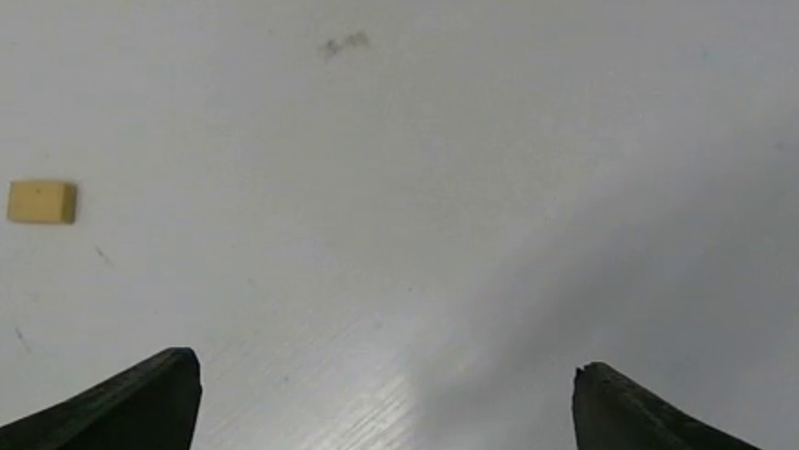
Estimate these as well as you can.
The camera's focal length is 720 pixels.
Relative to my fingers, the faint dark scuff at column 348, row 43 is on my left.
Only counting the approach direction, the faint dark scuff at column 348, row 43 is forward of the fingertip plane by 0.267 m.
